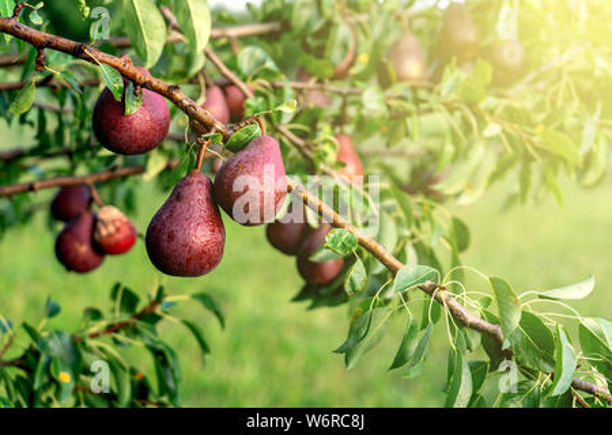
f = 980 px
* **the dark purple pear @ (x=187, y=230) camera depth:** 83.8 centimetres
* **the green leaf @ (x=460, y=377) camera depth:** 88.4 centimetres
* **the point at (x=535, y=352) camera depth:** 91.1 centimetres
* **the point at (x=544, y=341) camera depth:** 90.2 centimetres
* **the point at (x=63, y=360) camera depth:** 117.2 centimetres
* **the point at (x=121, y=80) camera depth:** 83.7 centimetres
